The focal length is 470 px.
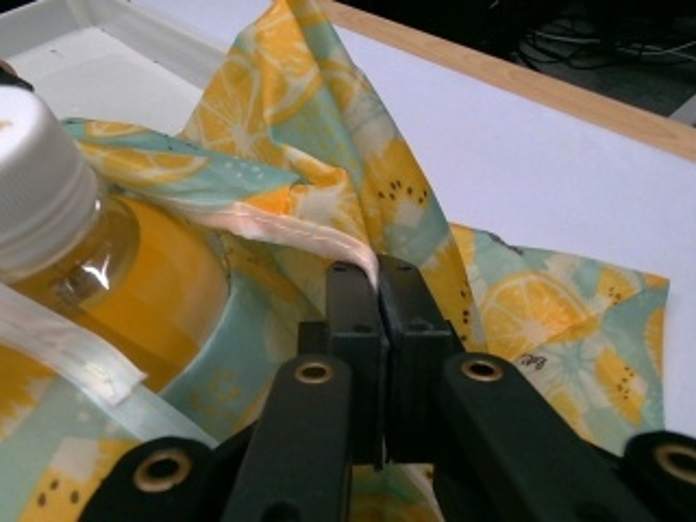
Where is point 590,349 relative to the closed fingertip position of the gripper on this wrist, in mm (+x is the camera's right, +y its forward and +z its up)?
(98, 91, -31)

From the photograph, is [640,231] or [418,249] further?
[640,231]

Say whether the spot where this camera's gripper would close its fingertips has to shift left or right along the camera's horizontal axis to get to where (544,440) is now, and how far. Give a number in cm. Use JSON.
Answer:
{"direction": "right", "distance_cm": 1.9}

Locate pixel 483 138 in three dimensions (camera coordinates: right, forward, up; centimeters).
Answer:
(9.2, 32.5, 8.4)

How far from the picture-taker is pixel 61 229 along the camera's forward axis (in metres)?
0.081

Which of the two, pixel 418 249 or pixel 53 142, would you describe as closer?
pixel 53 142

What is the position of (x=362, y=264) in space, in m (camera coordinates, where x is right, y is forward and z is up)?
(0.003, 0.102, -0.001)

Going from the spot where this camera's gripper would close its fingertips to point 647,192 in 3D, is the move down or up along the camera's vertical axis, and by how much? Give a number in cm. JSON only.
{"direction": "up", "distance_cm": 4.6}

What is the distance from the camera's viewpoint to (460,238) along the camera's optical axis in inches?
9.22

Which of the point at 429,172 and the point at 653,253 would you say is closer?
the point at 653,253

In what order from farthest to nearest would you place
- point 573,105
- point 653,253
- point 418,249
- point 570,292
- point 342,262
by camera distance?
point 573,105 → point 653,253 → point 570,292 → point 418,249 → point 342,262

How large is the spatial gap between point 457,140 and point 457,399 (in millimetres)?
286

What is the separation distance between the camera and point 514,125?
13.06 inches

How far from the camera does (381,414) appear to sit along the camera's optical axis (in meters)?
0.080

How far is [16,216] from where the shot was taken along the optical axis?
73 millimetres

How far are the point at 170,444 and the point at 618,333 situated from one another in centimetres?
20.5

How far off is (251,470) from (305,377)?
0.019m

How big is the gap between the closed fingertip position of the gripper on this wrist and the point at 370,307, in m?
0.027

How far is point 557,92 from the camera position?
380 millimetres

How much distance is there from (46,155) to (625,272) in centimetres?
23.3

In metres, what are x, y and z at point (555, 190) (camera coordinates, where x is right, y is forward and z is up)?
(0.124, 0.288, 0.042)

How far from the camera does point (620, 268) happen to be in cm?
22.5

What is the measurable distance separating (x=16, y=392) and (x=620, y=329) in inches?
8.62

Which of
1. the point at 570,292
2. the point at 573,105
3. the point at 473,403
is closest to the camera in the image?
the point at 473,403

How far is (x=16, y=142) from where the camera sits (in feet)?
0.233

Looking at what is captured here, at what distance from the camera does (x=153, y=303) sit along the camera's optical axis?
98 mm

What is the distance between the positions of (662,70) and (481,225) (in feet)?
5.434
